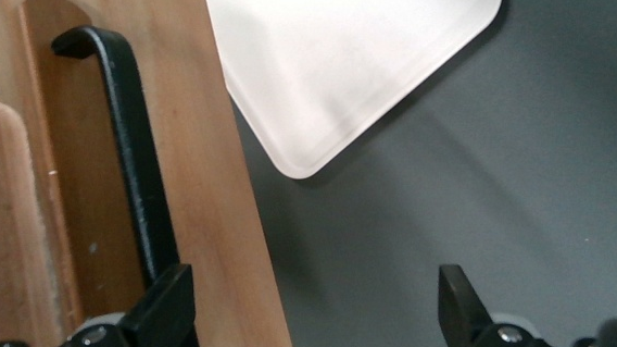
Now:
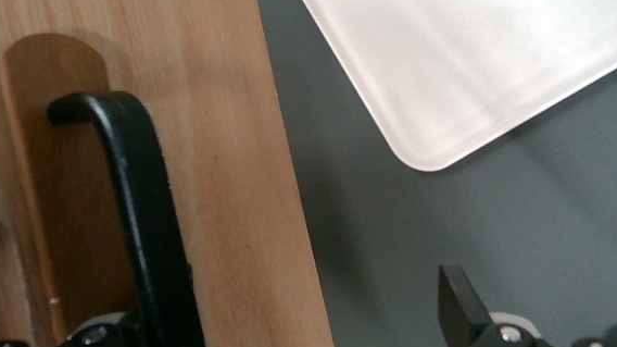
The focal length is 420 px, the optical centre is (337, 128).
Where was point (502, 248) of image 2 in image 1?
[362, 237]
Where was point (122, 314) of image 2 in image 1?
on the gripper
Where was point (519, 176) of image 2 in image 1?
[368, 175]
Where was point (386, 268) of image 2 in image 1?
[277, 269]
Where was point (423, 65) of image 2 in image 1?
[294, 94]
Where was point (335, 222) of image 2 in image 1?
hidden
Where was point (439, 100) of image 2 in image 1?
[307, 121]
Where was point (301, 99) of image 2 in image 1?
hidden
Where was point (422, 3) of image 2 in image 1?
[290, 47]
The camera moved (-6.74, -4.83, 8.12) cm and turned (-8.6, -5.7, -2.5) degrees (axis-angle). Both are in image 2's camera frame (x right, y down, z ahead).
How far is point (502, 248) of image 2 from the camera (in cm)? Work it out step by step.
In image 1: (362, 237)
Lens distortion: small
Without the rotation = (362, 237) rotated by (8.6, 5.7, 2.5) degrees = (400, 174)
Shift in x = 400 − 502 = -102 px
Pixels from centre = 400 − 337 = 63 px
Depth = (focal length × move right − pixels from centre × move ahead) ÷ shift = (420 × (-6.74) − 63 × 8.12) ÷ (-102) = (-2830.8 − 511.56) ÷ (-102) = -3342.36 ÷ (-102) = 32.8 cm
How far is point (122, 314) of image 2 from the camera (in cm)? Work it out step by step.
In image 1: it moves with the camera, so can't triangulate
Depth by eye ≈ 11.5 cm
